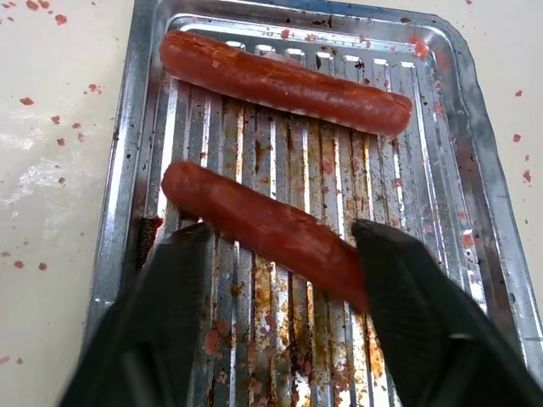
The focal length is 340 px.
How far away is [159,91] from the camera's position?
0.402 ft

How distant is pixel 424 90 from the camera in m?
0.146

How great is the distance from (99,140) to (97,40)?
0.152ft

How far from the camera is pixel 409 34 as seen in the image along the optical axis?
0.149 metres

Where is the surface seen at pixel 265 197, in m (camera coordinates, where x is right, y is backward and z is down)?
(0.000, -0.107, -0.002)

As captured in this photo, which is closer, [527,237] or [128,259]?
[128,259]

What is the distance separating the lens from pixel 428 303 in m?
0.063

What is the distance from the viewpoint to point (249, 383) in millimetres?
101

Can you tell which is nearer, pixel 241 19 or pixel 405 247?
pixel 405 247

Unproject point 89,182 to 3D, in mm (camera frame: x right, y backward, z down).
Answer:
(-61, -116, -7)

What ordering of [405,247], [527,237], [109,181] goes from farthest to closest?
[527,237] → [109,181] → [405,247]

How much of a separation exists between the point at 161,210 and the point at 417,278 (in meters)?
0.079

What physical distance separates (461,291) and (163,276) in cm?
6.4

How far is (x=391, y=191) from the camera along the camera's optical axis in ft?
0.425

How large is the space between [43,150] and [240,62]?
0.077 meters

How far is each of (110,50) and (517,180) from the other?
179mm

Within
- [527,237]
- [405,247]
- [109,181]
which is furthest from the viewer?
[527,237]

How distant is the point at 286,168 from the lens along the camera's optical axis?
0.125m

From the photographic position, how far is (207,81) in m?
0.117

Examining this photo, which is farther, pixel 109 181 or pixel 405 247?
pixel 109 181

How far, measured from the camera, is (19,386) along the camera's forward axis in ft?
0.320

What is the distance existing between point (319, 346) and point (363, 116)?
0.080 metres

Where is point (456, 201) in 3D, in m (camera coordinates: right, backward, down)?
(0.075, -0.130, -0.001)
